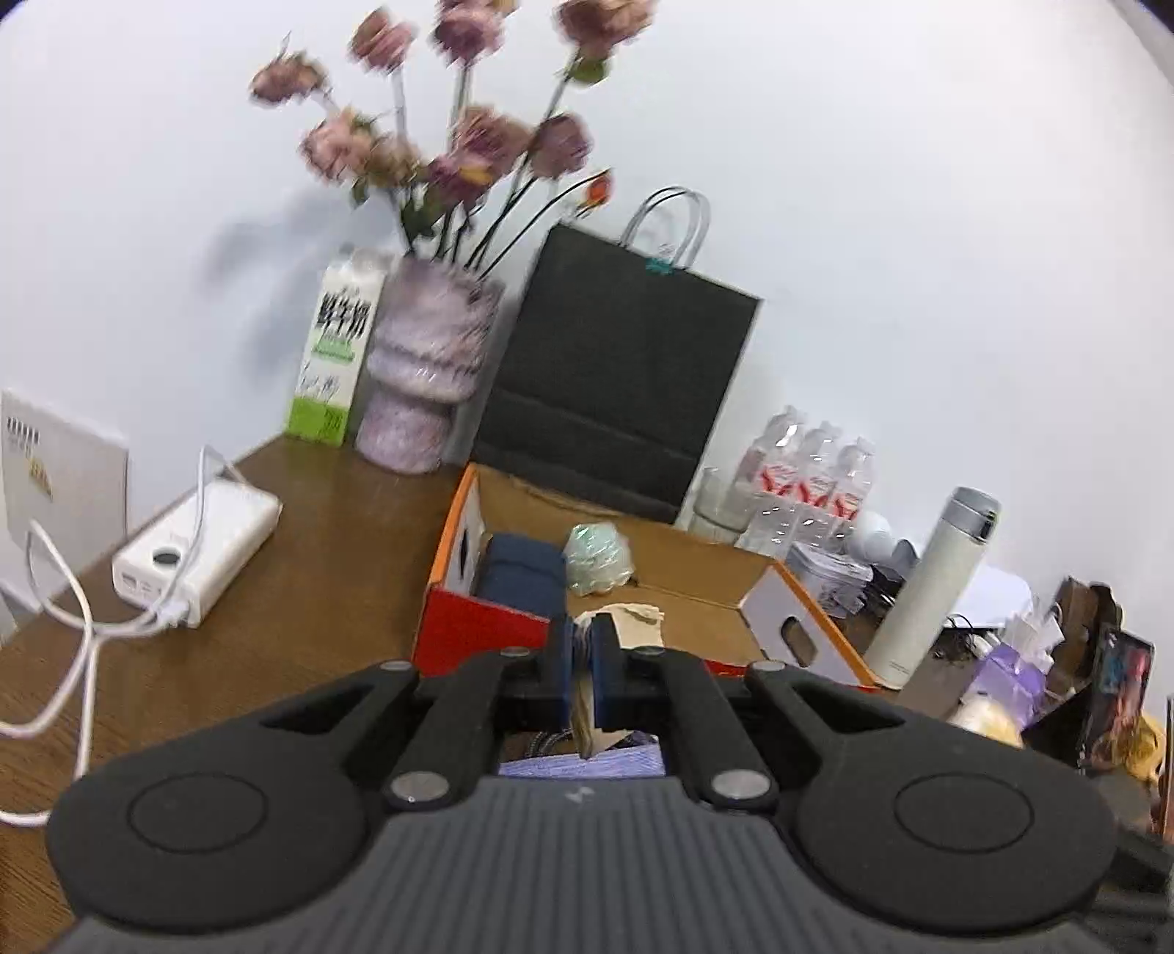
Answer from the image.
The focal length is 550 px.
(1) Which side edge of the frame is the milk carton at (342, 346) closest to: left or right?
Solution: Left
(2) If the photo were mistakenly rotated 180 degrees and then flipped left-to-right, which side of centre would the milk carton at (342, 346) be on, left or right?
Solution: Left
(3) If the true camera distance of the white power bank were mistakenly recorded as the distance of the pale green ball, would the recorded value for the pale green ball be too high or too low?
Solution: Too low
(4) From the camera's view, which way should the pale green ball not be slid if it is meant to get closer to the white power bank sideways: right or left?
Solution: Right
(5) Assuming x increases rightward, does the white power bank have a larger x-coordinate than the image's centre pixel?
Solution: No
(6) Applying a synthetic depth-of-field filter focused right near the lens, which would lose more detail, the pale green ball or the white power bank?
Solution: The pale green ball
